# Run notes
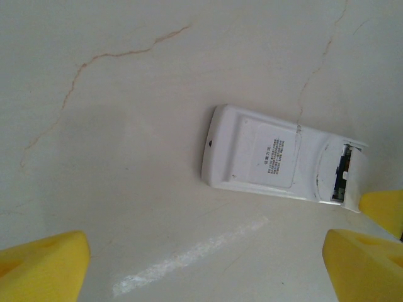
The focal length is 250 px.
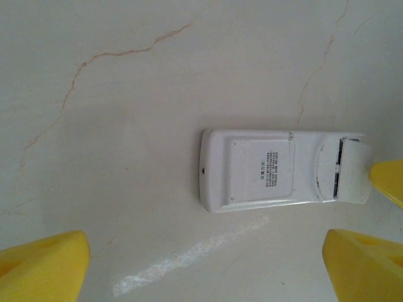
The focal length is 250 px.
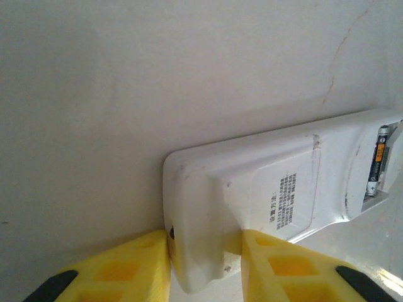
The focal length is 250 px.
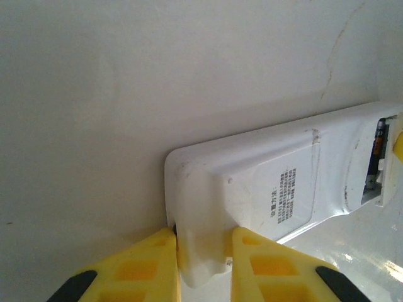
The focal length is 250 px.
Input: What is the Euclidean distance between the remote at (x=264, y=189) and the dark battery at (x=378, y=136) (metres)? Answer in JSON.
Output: {"result_m": 0.083}
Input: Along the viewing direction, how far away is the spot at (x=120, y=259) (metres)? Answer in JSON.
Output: {"result_m": 0.070}
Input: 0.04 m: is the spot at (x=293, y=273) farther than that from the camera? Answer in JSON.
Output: {"result": true}
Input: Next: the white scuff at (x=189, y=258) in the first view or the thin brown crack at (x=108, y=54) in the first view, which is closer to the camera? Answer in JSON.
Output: {"result": "thin brown crack"}
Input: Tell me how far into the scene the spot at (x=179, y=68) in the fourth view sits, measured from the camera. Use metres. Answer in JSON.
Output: {"result_m": 0.079}
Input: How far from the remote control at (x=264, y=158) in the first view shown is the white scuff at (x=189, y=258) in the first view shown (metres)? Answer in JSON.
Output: {"result_m": 0.086}
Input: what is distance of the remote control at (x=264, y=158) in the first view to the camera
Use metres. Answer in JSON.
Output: {"result_m": 0.166}
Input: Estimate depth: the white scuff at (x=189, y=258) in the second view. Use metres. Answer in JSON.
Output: {"result_m": 0.170}
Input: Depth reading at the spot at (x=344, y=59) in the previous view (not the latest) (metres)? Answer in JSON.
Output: {"result_m": 0.121}
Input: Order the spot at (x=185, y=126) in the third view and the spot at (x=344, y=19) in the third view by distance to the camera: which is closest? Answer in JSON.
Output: {"result": "spot at (x=185, y=126) in the third view"}
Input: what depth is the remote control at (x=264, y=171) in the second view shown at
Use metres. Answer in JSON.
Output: {"result_m": 0.166}
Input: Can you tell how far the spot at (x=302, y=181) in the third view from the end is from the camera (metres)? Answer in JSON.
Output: {"result_m": 0.180}
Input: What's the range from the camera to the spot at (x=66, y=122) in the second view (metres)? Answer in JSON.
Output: {"result_m": 0.134}
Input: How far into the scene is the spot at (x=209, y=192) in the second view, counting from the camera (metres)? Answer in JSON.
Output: {"result_m": 0.158}
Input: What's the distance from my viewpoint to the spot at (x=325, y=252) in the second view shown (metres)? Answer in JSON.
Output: {"result_m": 0.094}
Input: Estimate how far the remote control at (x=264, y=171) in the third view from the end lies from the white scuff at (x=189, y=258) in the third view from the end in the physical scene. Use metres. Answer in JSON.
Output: {"result_m": 0.079}
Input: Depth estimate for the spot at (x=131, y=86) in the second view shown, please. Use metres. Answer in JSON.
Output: {"result_m": 0.145}
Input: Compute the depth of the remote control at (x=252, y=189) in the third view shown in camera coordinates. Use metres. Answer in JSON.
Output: {"result_m": 0.086}
